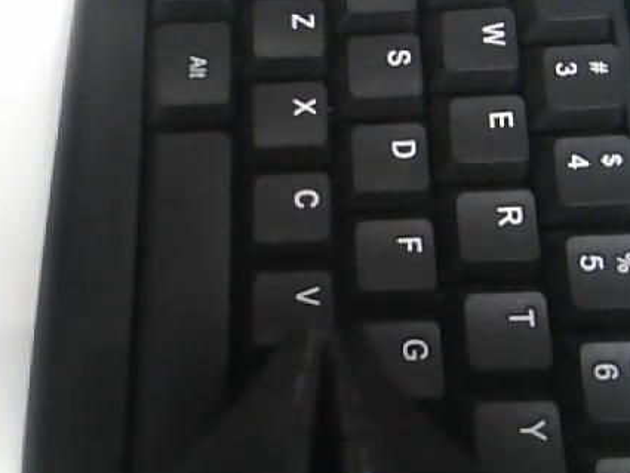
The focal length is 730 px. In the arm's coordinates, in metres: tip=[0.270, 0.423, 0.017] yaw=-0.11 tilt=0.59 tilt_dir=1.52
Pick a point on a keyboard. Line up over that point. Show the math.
Keyboard: at (469, 128)
Where the gripper would land: (324, 420)
Gap right in the image ≈ 0.028 m
Gap up in the image ≈ 0.055 m
Image right, in the arm's axes = (cos(yaw), sin(yaw)) = (cos(-0.11), sin(-0.11)) = (0.994, -0.110)
Image up, in the arm's axes = (-sin(yaw), cos(yaw)) = (0.110, 0.994)
Move = gap right · image right + gap up · image up = 0.028 · (0.994, -0.110) + 0.055 · (0.110, 0.994) = (0.034, 0.052) m
Goal = tip + move = (0.270, 0.423) + (0.034, 0.052) = (0.304, 0.475) m
Distance to move = √(0.034² + 0.052²) = 0.062 m
Lined up before the move (within 0.02 m)? 0.062 ≥ 0.02, so no
